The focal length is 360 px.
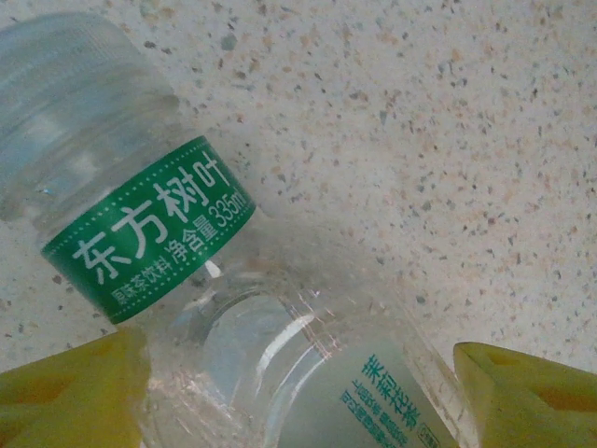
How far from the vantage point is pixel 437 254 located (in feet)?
0.44

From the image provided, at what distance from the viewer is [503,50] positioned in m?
0.13

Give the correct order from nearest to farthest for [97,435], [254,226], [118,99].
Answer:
[97,435] → [118,99] → [254,226]

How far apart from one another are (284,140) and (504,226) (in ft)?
0.30

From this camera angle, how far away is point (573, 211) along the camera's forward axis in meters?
0.15

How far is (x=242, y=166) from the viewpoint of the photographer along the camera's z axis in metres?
0.11

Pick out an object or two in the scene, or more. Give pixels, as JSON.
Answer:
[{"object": "bottle", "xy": [270, 355]}]

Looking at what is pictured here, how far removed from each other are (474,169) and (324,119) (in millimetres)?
60

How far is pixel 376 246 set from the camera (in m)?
0.13

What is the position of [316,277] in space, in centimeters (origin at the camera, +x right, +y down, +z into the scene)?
(0.6, 1.8, 12.2)

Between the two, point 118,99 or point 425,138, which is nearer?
point 118,99

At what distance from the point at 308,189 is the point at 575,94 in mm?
112

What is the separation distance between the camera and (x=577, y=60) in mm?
137

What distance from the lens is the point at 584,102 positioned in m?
0.14

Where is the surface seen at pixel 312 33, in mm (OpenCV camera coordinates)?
(5, -60, 113)

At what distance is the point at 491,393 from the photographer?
0.07 meters

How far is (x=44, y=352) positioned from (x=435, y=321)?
5.24 inches

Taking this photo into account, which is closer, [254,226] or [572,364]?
[254,226]
